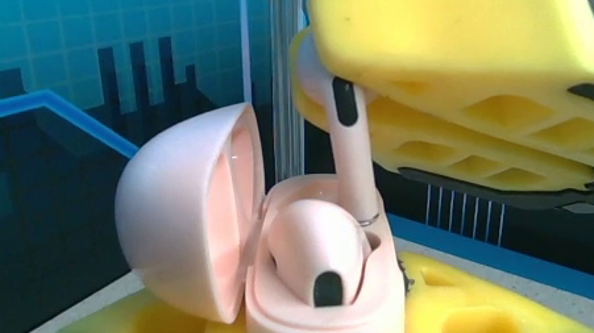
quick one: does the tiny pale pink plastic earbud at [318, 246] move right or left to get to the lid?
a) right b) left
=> b
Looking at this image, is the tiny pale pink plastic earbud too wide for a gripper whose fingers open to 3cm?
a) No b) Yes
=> a
